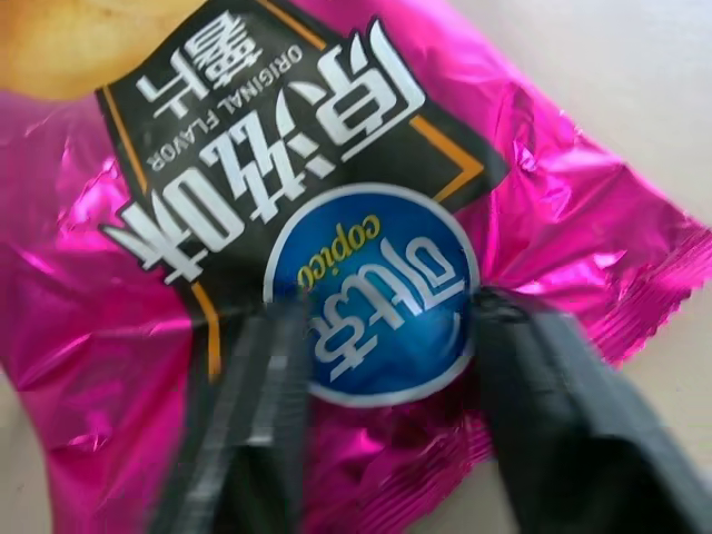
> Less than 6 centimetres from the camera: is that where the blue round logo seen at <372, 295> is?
nope
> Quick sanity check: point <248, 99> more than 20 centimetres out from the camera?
nope
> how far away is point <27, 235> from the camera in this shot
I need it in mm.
about 105 millimetres
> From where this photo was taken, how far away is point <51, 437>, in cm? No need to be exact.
about 10 centimetres
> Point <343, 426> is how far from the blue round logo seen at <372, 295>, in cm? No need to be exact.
about 3 centimetres
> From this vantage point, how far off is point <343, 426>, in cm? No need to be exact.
about 9 centimetres
